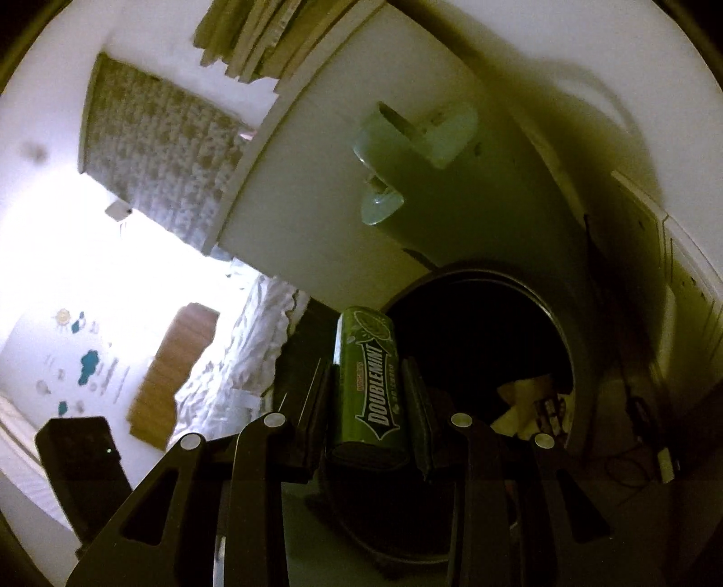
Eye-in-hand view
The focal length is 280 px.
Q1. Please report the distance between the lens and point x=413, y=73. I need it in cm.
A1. 28.0

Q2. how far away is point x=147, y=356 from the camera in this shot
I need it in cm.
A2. 213.1

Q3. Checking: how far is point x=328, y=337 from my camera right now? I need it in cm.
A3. 94.5

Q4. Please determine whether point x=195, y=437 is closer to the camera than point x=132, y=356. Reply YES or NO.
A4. YES

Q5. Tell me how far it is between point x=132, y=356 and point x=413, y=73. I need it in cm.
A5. 303.5

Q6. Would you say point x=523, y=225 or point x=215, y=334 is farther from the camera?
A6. point x=215, y=334

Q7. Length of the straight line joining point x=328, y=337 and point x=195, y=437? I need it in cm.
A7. 88.2

